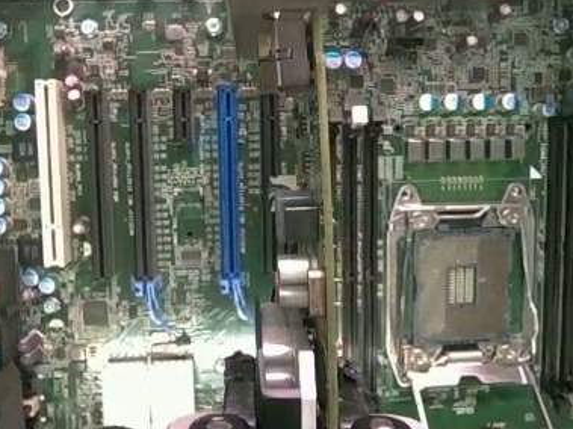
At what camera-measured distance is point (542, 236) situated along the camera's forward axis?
0.308 m

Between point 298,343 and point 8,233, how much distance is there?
0.199 metres

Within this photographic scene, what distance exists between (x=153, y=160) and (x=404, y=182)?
123 millimetres

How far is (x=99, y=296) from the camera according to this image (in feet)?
0.941

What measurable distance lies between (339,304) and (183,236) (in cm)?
8.4

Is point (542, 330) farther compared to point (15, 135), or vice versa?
point (542, 330)

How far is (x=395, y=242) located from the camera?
299mm

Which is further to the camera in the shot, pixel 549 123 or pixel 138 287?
pixel 549 123

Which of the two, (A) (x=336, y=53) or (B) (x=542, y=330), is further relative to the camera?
(B) (x=542, y=330)

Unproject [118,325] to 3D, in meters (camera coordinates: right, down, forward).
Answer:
(-0.082, 0.054, 0.289)

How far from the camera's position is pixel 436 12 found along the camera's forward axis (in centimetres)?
28.7

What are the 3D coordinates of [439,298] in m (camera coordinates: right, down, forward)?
(0.076, 0.042, 0.304)

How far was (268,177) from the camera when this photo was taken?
286 mm

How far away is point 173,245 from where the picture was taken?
0.945ft

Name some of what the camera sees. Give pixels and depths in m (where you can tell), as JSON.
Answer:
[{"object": "bare processor socket", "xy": [464, 280], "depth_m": 0.306}, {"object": "gpu", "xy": [298, 234]}]

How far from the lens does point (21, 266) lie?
0.914ft

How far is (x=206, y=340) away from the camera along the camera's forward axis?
0.295 m

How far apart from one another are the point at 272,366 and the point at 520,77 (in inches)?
9.08
